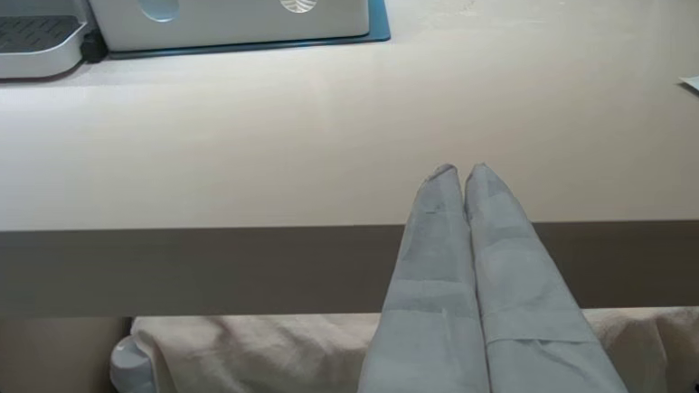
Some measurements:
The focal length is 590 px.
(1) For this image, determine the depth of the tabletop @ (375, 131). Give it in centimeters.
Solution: 50 centimeters
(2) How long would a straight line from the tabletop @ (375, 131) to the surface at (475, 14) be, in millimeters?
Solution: 274 millimeters
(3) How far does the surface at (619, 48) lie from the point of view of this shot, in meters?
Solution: 0.59 meters
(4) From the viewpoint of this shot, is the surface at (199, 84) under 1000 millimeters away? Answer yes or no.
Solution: yes
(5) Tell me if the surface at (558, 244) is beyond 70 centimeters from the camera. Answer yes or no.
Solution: no
